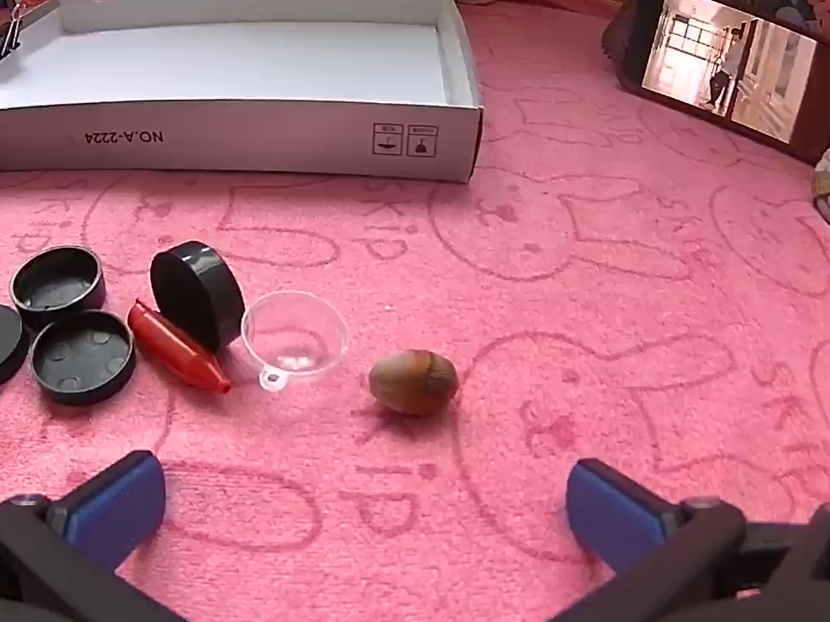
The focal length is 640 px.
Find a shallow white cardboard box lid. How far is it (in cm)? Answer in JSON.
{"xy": [295, 74], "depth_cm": 35.0}
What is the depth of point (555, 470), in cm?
16.4
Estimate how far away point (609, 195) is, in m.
0.268
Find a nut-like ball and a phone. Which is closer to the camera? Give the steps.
Nut-like ball: pixel (414, 382), depth ≈ 16.9 cm
Phone: pixel (793, 89), depth ≈ 31.4 cm
Compare the depths: 16.9 < 31.4
Closer to the camera: nut-like ball
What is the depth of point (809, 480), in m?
0.158
